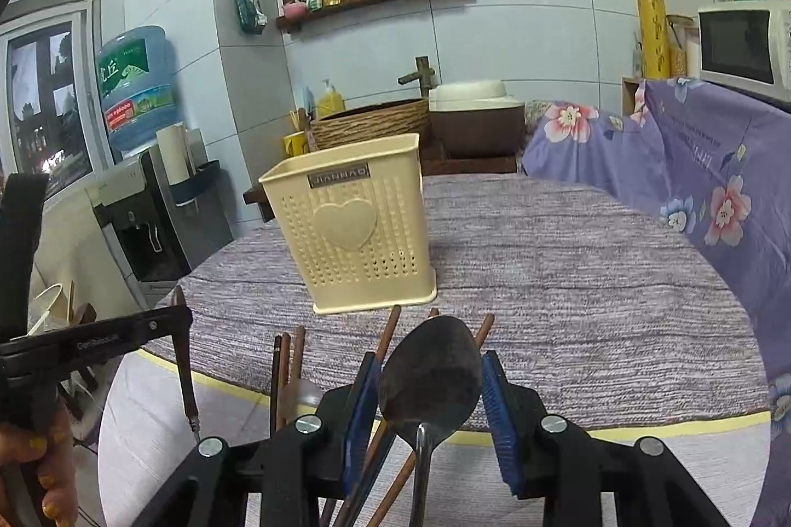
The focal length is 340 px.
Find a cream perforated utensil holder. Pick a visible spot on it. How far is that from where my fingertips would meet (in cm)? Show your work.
Where the fingertips would meet: pixel (433, 368), depth ~ 12.9 cm
Cream perforated utensil holder: pixel (348, 207), depth ~ 27.8 cm
Forward = object depth - fingertip depth = 27.8 - 12.9 = 14.9 cm
Right of the fingertips ~ -7.1 cm
Down from the fingertips ~ -9.5 cm
Distance = sqrt(forward**2 + right**2 + down**2) = sqrt(14.9**2 + (-7.1)**2 + (-9.5)**2) = 19.0 cm
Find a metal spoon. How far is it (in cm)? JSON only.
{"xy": [431, 377], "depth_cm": 11.3}
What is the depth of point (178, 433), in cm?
22.1
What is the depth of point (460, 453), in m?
0.20
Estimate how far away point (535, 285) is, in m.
0.34
